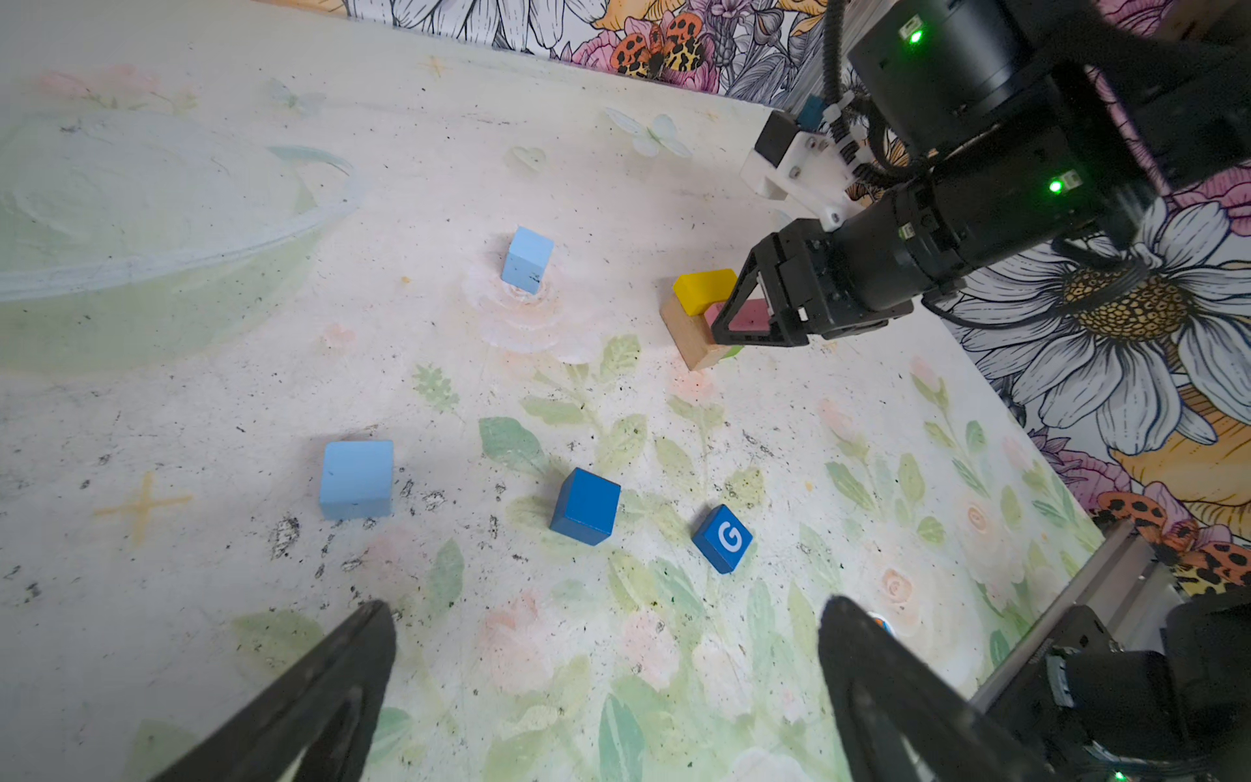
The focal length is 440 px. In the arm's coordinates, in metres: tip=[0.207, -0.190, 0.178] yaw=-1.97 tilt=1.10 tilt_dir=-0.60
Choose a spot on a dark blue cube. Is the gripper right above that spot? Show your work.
Dark blue cube: pixel (584, 517)
Going straight down, the gripper lands at: (486, 672)
Gap right in the image ≈ 0.039 m
Gap up in the image ≈ 0.067 m
Image right, in the arm's axes = (cos(yaw), sin(yaw)) = (cos(-1.97), sin(-1.97)) = (-0.389, -0.921)
Image up, in the arm's axes = (-sin(yaw), cos(yaw)) = (0.921, -0.389)
Move = gap right × image right + gap up × image up = 0.039 × (-0.389, -0.921) + 0.067 × (0.921, -0.389) = (0.047, -0.062) m
Target = tip + move = (0.207, -0.190) + (0.047, -0.062) = (0.254, -0.252) m
Distance to move = √(0.047² + (-0.062)²) = 0.078 m
Lined up (within 0.02 m)? 0.078 ≥ 0.02, so no
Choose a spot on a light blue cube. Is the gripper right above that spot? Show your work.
Light blue cube: pixel (358, 463)
Going straight down, the gripper lands at: (486, 672)
Gap right in the image ≈ -0.080 m
Gap up in the image ≈ 0.080 m
Image right, in the arm's axes = (cos(yaw), sin(yaw)) = (cos(-1.97), sin(-1.97)) = (-0.389, -0.921)
Image up, in the arm's axes = (-sin(yaw), cos(yaw)) = (0.921, -0.389)
Move = gap right × image right + gap up × image up = -0.080 × (-0.389, -0.921) + 0.080 × (0.921, -0.389) = (0.105, 0.043) m
Target = tip + move = (0.207, -0.190) + (0.105, 0.043) = (0.312, -0.147) m
Distance to move = √(0.105² + 0.043²) = 0.113 m
Lined up (within 0.02 m)? 0.113 ≥ 0.02, so no
